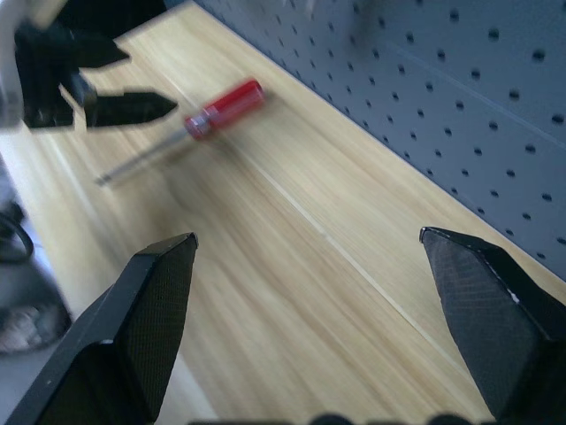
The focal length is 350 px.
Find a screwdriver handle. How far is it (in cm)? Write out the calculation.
Pixel: (244, 97)
Endpoints: (188, 132), (261, 88)
Span in the image = sqrt((261 - 188)**2 + (132 - 88)**2) = 85 px
Actual span ~ 8.3 cm
Depth = focal length * actual span / span in the image = 350 * 8.3 / 85 = 34.2 cm
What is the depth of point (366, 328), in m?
0.243
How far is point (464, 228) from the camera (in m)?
0.268
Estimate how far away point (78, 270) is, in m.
0.296
